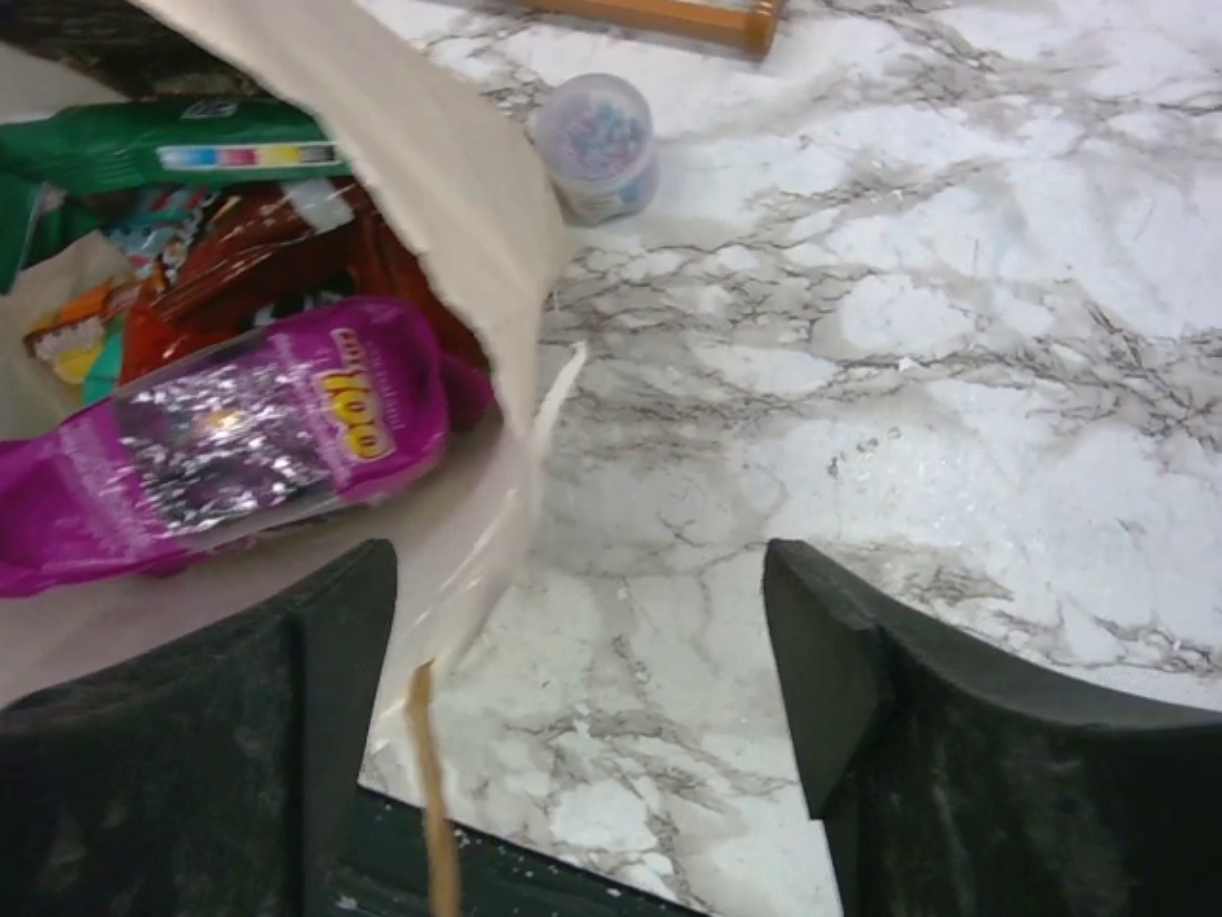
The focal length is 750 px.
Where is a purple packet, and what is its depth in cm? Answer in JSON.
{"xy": [316, 411], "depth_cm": 23.7}
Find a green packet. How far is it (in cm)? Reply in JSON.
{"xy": [86, 151], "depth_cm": 23.1}
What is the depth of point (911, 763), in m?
0.081
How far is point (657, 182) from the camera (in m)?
0.416
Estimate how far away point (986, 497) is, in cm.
38.3
